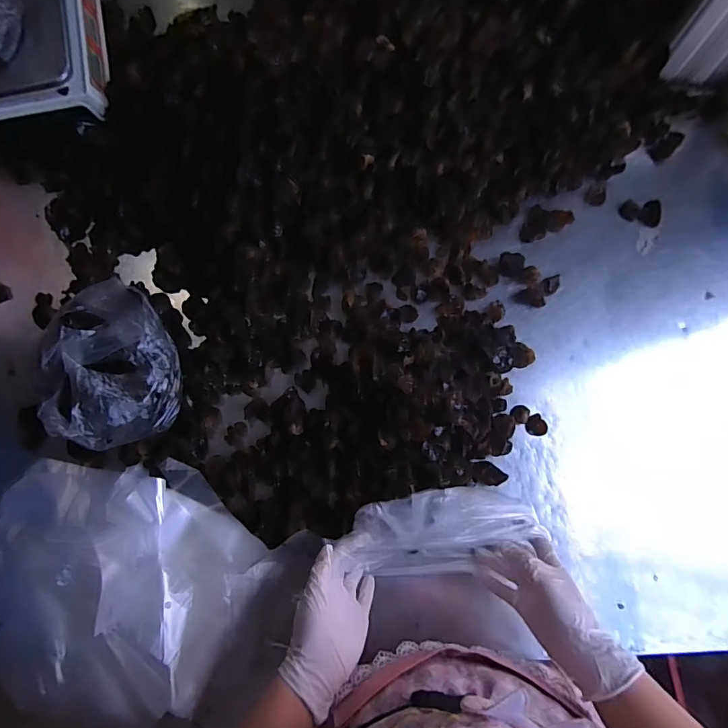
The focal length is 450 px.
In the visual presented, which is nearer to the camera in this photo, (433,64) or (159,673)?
(159,673)

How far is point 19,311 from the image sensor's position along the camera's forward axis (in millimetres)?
627

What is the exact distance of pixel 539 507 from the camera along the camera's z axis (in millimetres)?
592

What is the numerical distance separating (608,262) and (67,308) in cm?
77.1

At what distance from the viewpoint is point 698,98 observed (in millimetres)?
793

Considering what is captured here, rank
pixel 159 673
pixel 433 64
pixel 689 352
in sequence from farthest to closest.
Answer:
pixel 689 352 > pixel 433 64 > pixel 159 673

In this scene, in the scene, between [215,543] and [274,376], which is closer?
[215,543]

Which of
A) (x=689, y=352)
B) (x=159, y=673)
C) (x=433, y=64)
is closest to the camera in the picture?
(x=159, y=673)

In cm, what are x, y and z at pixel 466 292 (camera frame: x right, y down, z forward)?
(14.5, -10.1, 67.1)

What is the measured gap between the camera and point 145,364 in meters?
0.532

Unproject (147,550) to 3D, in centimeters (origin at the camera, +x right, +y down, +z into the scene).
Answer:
(-25.0, 21.5, 49.5)

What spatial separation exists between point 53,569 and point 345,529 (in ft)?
1.101

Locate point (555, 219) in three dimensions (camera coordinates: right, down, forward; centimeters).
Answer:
(28.4, -21.6, 71.4)

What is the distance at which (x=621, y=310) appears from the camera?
68.6cm

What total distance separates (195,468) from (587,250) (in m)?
0.646

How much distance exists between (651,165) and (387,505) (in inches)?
26.65

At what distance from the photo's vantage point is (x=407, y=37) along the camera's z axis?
1.976 feet

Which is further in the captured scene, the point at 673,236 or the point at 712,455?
the point at 673,236

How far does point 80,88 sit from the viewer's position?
0.640 m

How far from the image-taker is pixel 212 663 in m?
0.479

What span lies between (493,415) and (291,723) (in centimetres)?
41.4

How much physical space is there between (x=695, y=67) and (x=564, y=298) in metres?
0.445

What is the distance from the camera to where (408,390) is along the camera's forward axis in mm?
573
